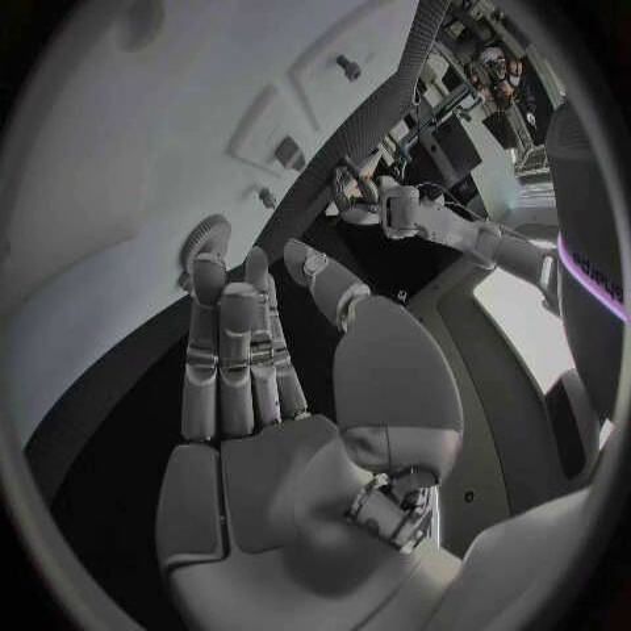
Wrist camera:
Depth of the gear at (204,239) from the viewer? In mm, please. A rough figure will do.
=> 143 mm
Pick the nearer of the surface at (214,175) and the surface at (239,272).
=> The surface at (214,175)
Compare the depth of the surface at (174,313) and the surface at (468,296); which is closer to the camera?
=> The surface at (174,313)
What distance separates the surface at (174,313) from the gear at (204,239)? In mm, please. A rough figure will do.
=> 135 mm
